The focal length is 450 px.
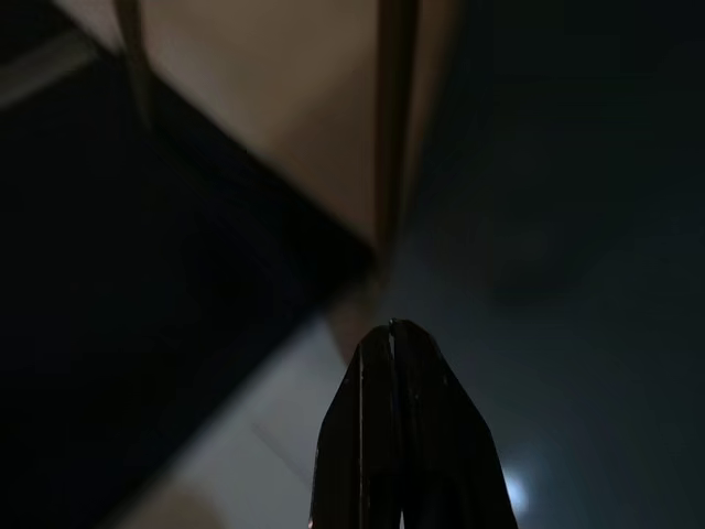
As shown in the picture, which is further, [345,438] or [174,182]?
[174,182]

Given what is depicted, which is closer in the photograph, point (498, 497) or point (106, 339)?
point (498, 497)

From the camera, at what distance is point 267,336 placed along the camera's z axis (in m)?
0.846

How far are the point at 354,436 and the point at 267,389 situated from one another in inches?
31.13

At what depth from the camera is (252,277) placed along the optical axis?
896 mm

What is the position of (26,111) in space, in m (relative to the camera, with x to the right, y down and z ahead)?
(-0.755, -0.344, 1.030)

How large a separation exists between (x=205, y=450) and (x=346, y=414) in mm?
824

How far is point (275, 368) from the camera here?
83.5 cm

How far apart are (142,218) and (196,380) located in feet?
1.231

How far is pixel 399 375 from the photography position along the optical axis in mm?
84

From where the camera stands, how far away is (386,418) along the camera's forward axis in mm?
76

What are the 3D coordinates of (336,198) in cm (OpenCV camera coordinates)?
(-2.7, -10.8, 79.2)

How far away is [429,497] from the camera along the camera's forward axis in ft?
0.218

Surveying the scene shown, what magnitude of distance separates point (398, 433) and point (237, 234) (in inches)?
35.43

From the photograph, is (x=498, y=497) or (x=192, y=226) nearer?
(x=498, y=497)

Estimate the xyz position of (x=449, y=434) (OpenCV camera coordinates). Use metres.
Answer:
(0.016, 0.029, 0.072)

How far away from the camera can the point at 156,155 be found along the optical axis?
1040 mm

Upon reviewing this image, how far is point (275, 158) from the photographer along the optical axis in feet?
2.726

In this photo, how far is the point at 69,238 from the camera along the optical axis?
906 mm

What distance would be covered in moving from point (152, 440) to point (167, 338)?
181 mm

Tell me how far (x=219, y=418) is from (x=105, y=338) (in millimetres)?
271
